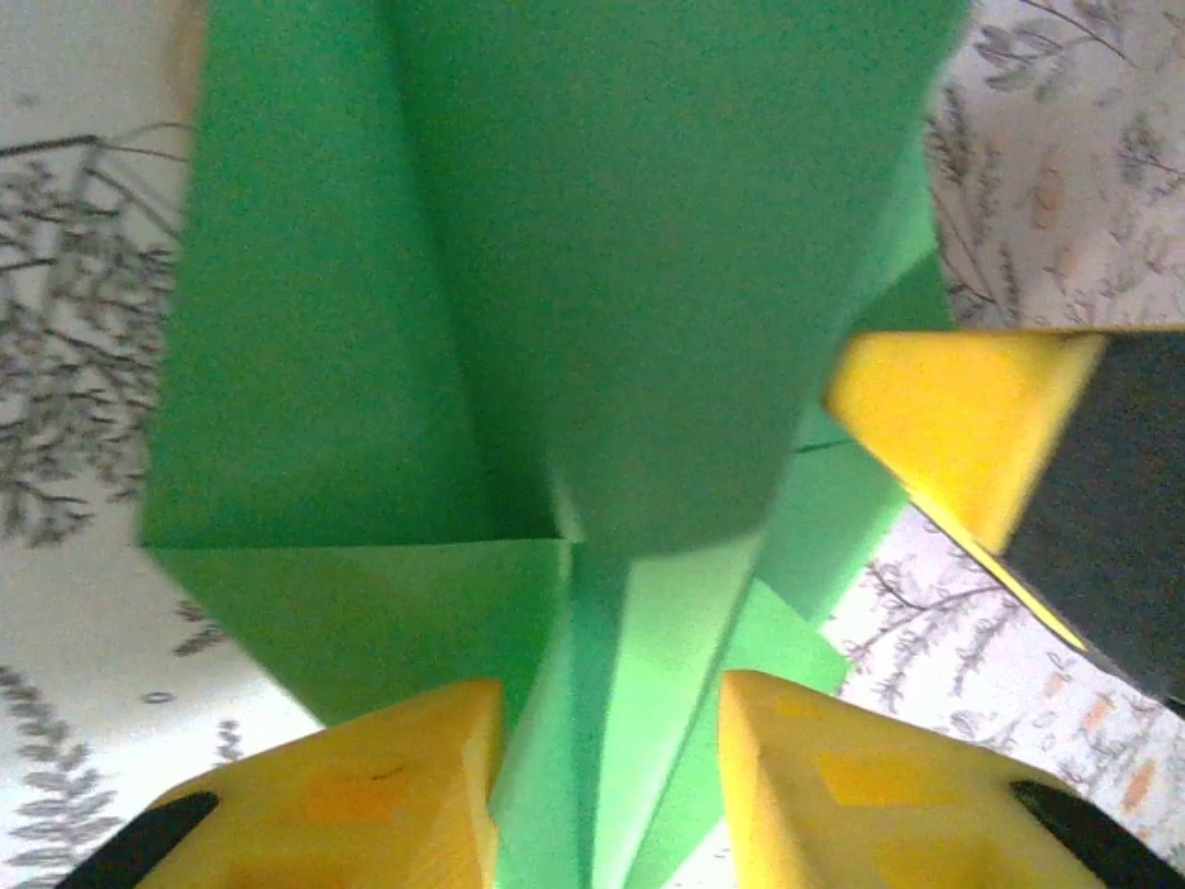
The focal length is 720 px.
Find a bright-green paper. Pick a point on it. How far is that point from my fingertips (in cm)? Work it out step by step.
Where the fingertips would meet: pixel (612, 709), depth: about 9.4 cm
Bright-green paper: pixel (532, 263), depth: about 9.6 cm
Forward = object depth - fingertip depth = 9.6 - 9.4 = 0.2 cm
Right of the fingertips: about -1.1 cm
Down from the fingertips: about -5.9 cm
Straight-line distance = sqrt(forward^2 + right^2 + down^2) = sqrt(0.2^2 + (-1.1)^2 + (-5.9)^2) = 6.0 cm
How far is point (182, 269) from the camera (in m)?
0.09
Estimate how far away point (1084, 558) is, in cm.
10.4
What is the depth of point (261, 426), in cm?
9.5
